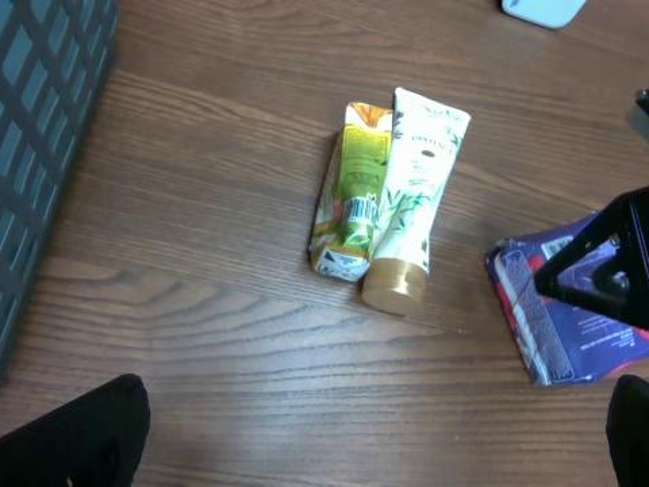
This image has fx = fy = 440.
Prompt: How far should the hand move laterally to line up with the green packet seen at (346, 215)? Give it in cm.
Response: left by 1.7 centimeters

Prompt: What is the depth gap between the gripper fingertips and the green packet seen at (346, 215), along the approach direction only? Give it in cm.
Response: 21.7 centimeters

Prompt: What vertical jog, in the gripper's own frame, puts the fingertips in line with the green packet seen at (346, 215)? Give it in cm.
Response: down by 4.6 centimeters

